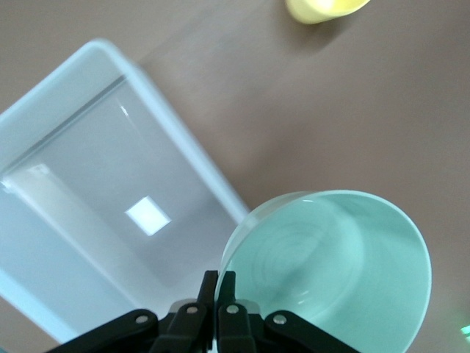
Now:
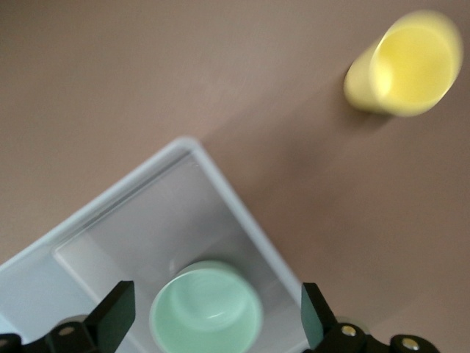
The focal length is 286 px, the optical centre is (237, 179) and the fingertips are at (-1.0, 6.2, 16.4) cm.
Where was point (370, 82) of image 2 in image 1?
out of view
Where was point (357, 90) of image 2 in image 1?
[296, 5]
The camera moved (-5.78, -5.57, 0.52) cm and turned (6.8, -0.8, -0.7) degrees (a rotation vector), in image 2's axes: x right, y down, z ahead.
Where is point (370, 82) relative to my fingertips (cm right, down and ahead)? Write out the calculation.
Match in image 1: out of view, so can't triangulate
Depth ~ 26.5 cm
Right of the camera ~ 12.5 cm
Down from the camera ~ -9.1 cm
Offset = (right, down, depth) - fingertips = (12.5, -9.1, 26.5) - (-1.0, 6.2, 16.4) = (13.5, -15.3, 10.1) cm
Between the fingers? no
